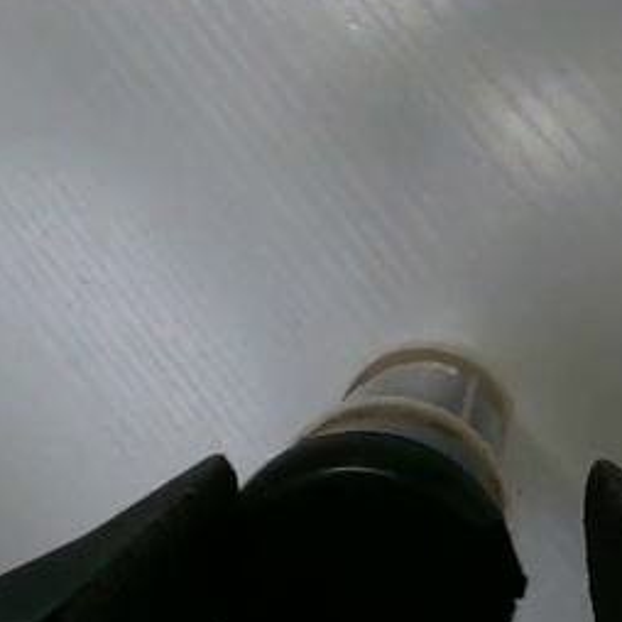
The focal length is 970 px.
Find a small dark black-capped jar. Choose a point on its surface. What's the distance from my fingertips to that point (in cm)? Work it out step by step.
Where the fingertips would meet: at (407, 479), depth ~ 14.9 cm
Small dark black-capped jar: at (370, 581), depth ~ 12.3 cm
Ahead = object depth - fingertip depth = 12.3 - 14.9 = -2.6 cm
Right of the fingertips ~ -0.4 cm
Down from the fingertips ~ 1.0 cm
Total distance = sqrt(ahead**2 + right**2 + down**2) = sqrt((-2.6)**2 + (-0.4)**2 + 1.0**2) = 2.8 cm
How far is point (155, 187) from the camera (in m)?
0.226
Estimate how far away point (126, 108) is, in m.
0.224
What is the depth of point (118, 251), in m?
0.229
